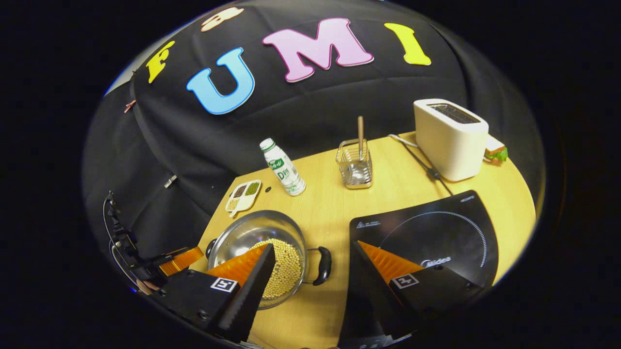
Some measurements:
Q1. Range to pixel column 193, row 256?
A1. 260 mm

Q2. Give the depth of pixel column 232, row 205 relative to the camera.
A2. 547 mm

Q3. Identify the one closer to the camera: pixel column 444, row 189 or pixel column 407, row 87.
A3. pixel column 444, row 189

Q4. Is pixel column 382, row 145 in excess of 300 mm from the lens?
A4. yes

